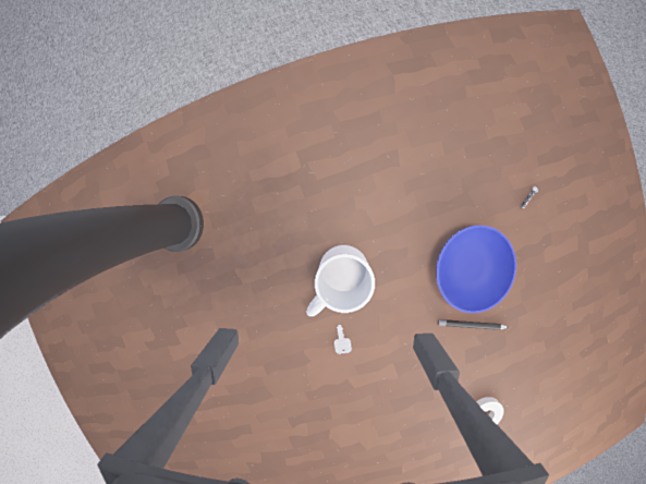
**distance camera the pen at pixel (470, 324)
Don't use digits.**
Fifty-one centimetres.

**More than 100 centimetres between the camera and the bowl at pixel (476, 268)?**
No.

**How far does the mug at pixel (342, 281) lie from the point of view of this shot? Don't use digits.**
Fifty-two centimetres.

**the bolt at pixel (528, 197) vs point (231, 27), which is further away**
Point (231, 27).

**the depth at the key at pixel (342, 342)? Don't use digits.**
Fifty-three centimetres.

